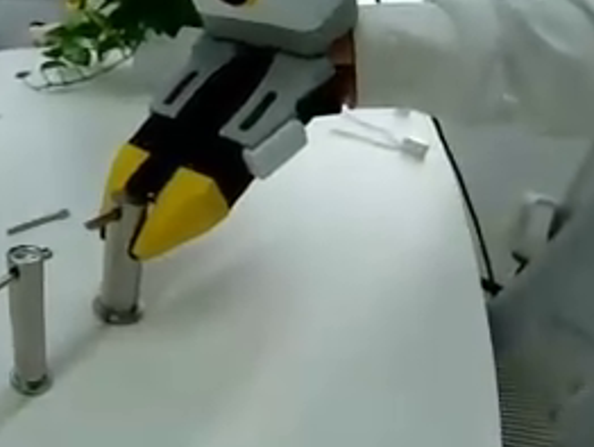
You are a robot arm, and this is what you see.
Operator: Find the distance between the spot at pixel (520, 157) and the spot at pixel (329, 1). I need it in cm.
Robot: Around 233 cm.
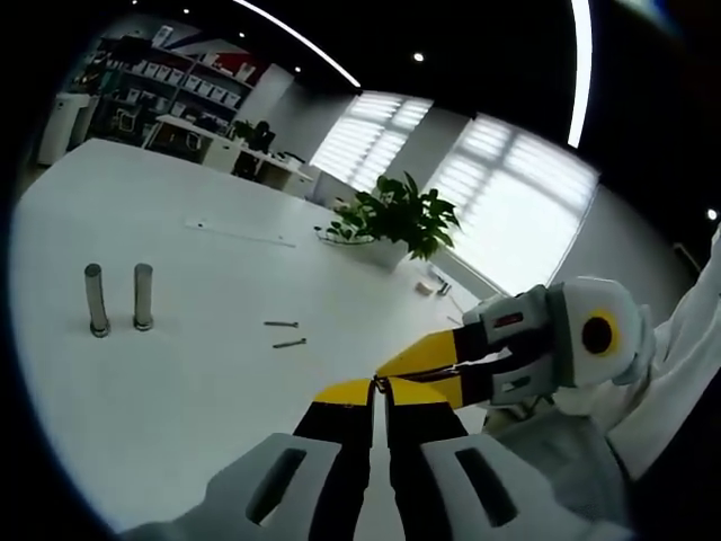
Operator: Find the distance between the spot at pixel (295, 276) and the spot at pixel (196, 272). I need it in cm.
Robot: Around 20 cm.
